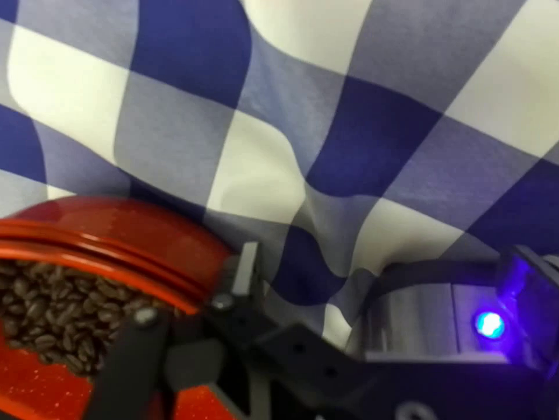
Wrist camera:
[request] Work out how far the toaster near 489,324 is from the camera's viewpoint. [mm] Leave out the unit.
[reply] 156
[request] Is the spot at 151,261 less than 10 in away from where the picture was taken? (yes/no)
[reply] Yes
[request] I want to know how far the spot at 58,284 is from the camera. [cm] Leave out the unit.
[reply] 19.6
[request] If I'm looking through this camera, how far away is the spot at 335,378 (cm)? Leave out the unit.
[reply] 8.3
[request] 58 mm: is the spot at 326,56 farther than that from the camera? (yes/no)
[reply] Yes
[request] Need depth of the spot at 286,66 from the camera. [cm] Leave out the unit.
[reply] 14.2
